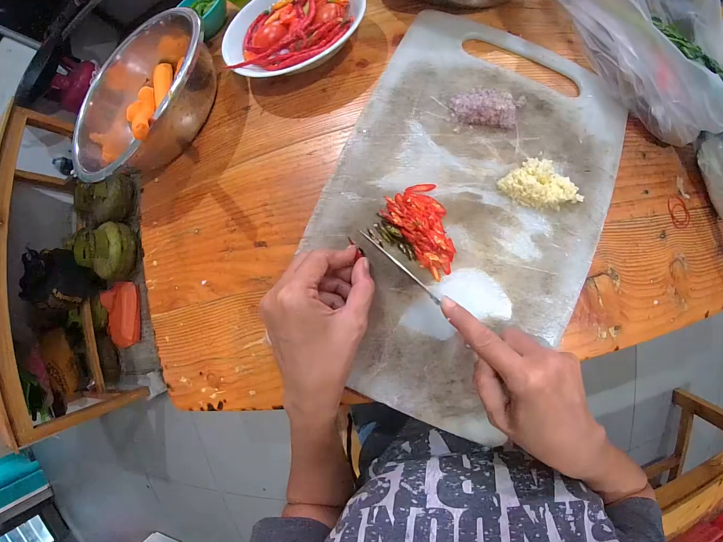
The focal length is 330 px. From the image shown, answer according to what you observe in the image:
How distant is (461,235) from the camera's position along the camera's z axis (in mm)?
263

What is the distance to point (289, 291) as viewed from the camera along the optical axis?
0.691 ft

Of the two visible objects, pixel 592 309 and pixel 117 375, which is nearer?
pixel 592 309

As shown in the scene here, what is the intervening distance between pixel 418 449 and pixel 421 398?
11.4 cm

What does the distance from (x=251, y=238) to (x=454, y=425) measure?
259 millimetres

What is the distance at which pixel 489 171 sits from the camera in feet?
0.848

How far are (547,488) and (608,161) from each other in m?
0.298

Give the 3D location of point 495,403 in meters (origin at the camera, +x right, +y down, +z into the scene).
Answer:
(0.094, 0.093, 0.202)

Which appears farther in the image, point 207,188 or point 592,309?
point 207,188

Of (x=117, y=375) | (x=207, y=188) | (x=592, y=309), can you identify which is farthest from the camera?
(x=117, y=375)

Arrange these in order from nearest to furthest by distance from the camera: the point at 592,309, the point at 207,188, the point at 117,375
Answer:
the point at 592,309, the point at 207,188, the point at 117,375

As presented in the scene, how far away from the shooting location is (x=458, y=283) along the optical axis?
26.1cm

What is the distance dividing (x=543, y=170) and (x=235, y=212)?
0.291 metres

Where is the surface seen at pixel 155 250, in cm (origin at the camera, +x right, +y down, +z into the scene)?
(-24.7, -2.7, 33.5)

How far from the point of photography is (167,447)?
1.134 metres

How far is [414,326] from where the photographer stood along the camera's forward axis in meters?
0.267

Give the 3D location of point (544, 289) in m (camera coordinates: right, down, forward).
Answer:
(0.155, 0.014, 0.246)

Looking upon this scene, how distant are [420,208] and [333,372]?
14.4cm

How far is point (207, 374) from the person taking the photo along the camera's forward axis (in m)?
0.317

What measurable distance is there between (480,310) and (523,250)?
6.4cm

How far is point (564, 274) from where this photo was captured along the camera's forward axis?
0.792ft

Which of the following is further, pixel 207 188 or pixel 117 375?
pixel 117 375

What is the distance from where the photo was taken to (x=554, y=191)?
0.230 m
